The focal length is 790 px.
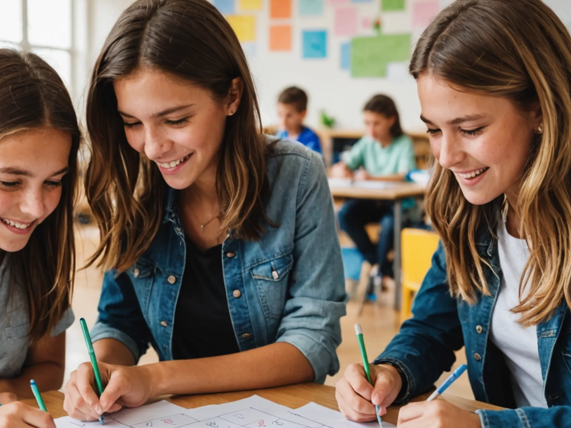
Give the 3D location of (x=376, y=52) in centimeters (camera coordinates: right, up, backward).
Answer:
(76, 136, -669)

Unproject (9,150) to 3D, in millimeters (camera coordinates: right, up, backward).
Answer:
(-412, 95, -1161)

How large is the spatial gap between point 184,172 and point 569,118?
60 centimetres

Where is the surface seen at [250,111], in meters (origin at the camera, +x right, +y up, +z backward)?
(-0.06, 0.18, -1.36)

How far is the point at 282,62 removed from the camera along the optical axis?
7.29m

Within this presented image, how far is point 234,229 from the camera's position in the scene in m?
1.36

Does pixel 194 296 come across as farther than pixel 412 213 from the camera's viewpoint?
No

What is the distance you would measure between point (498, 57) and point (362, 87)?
5.78 metres

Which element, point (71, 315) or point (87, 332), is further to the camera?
point (71, 315)

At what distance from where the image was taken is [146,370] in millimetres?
1130

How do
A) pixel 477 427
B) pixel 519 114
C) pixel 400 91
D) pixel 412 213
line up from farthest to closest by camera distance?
pixel 400 91, pixel 412 213, pixel 519 114, pixel 477 427

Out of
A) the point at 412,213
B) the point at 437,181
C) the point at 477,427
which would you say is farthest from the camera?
the point at 412,213

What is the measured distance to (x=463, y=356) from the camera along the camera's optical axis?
3.57m

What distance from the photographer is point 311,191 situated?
4.55 feet

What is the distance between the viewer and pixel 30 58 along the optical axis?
1.27m

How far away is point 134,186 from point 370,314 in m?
3.13

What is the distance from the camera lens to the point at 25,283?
4.37 feet

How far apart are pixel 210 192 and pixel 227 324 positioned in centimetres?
24

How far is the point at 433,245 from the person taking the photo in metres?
3.14

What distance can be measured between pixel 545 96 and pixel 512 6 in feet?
0.43

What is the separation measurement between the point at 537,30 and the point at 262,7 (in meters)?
6.48

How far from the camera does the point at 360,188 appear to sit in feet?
14.5

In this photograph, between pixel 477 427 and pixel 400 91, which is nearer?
pixel 477 427
